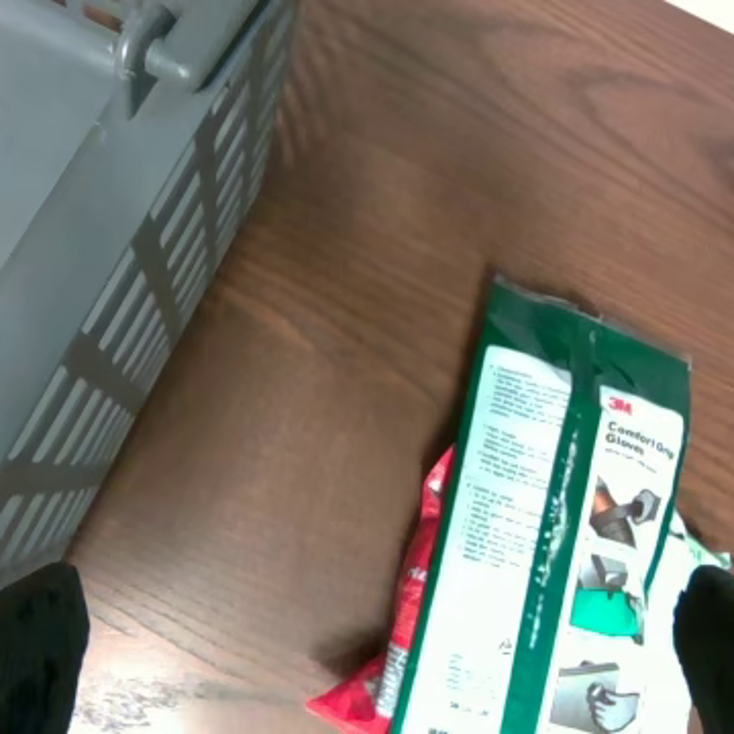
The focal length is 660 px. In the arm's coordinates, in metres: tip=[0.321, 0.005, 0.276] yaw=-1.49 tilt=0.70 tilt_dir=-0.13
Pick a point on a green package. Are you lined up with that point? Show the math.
Green package: at (527, 661)
Spot straight below the gripper: (282, 540)
Error right in the image: about 0.122 m
Error up in the image: about -0.057 m
Image right, in the arm's axes = (cos(yaw), sin(yaw)) = (cos(-1.49), sin(-1.49)) = (0.081, -0.997)
Image up, in the arm's axes = (-sin(yaw), cos(yaw)) = (0.997, 0.081)
Move = error right * image right + error up * image up = 0.122 * (0.081, -0.997) + (-0.057) * (0.997, 0.081) = (-0.047, -0.126) m
New position = tip + move = (0.321, 0.005) + (-0.047, -0.126) = (0.274, -0.121) m
Distance to move = sqrt((-0.047)^2 + (-0.126)^2) = 0.134 m
Lined up (within 0.02 m)? 0.134 >= 0.02, so no
